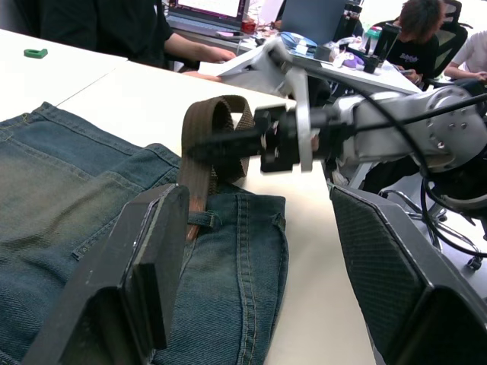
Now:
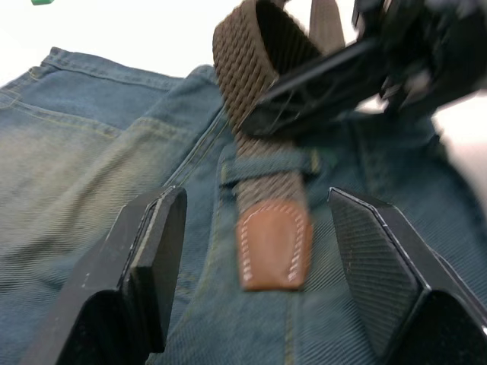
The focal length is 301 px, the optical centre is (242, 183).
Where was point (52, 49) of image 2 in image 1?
[44, 103]
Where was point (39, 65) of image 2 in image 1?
[30, 112]
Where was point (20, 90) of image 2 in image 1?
[12, 129]
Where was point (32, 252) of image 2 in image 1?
[21, 243]
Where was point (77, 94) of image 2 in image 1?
[59, 142]
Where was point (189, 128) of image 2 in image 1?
[139, 184]
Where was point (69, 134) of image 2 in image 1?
[51, 171]
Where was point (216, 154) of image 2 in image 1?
hidden
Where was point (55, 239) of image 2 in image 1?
[39, 237]
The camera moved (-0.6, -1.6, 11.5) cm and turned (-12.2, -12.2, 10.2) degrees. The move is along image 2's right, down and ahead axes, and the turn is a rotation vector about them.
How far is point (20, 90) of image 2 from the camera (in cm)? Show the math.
Match in image 1: (12, 129)
Lens distortion: small
Corrected for the turn = (12, 129) rotated by (12.2, 12.2, -10.2) degrees = (82, 105)
Parallax in x = 82 − 20 = 62 px
Pixels from centre = 82 − 242 = -160 px
Depth = (focal length × move right − pixels from centre × move ahead) / parallax = (301 × (-0.6) − (-160) × 11.5) / 62 = (-180.6 − (-1840)) / 62 = 1659.4 / 62 = 26.8 cm
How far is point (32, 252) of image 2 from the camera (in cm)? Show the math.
Match in image 1: (21, 243)
Lens distortion: small
Corrected for the turn = (21, 243) rotated by (12.2, 12.2, -10.2) degrees = (118, 203)
Parallax in x = 118 − 32 = 86 px
Pixels from centre = 118 − 242 = -124 px
Depth = (focal length × move right − pixels from centre × move ahead) / parallax = (301 × (-0.6) − (-124) × 11.5) / 86 = (-180.6 − (-1426)) / 86 = 1245.4 / 86 = 14.5 cm
